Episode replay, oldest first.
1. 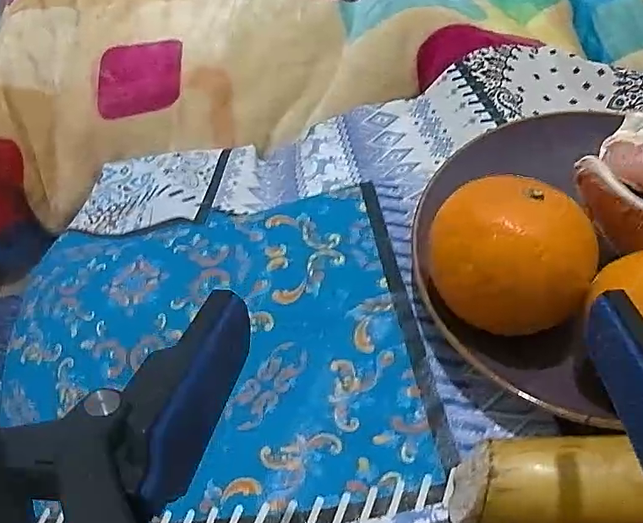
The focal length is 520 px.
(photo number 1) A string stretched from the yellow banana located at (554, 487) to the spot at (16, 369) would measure 26 centimetres.
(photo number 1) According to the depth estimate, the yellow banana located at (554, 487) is 14 centimetres from the camera.
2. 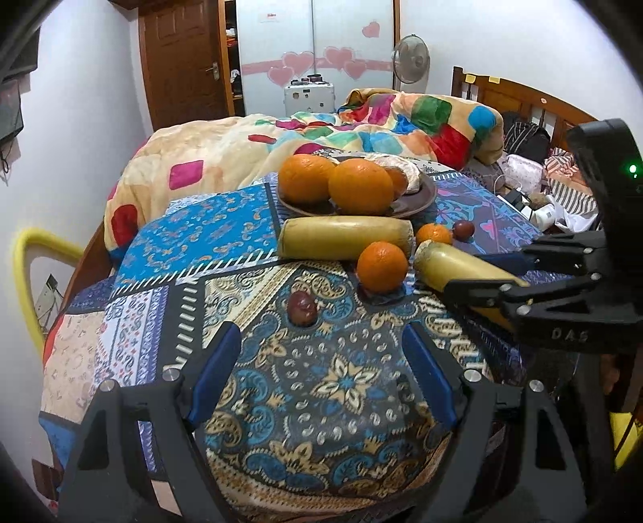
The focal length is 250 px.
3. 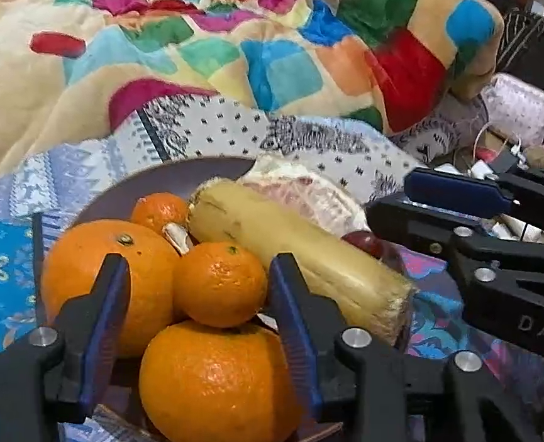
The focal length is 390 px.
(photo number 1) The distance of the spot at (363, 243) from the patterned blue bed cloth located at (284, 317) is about 6 centimetres.
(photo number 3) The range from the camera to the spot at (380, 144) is 35 centimetres.
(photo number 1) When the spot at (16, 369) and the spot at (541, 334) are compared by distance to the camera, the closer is the spot at (541, 334).
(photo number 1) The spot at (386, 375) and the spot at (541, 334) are 7 centimetres apart.
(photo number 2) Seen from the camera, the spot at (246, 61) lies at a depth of 144 centimetres.
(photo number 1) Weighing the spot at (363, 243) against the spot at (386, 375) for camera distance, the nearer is the spot at (386, 375).
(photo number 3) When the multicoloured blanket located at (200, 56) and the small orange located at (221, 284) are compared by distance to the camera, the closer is the small orange.
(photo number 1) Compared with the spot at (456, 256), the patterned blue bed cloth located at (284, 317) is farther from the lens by 6 centimetres.
